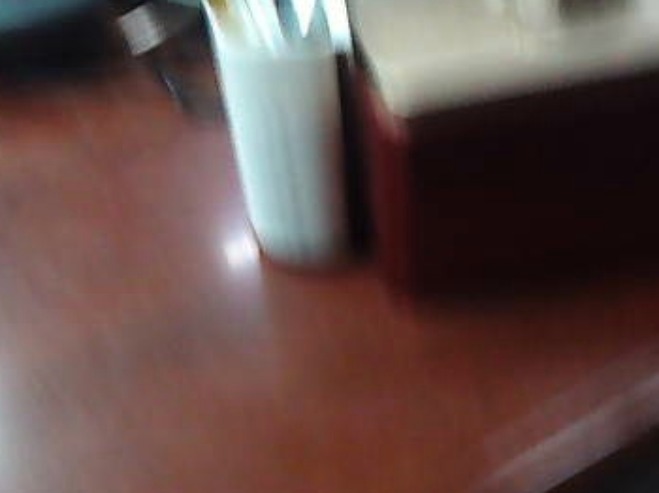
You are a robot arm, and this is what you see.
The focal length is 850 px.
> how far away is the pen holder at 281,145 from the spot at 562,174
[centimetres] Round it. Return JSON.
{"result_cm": 10}
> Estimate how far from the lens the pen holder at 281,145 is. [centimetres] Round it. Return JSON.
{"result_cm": 32}
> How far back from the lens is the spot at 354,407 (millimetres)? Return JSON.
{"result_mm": 281}
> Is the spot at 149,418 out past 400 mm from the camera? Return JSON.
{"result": false}
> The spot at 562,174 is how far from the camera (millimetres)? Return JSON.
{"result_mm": 308}
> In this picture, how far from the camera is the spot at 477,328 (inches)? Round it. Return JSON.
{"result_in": 12}
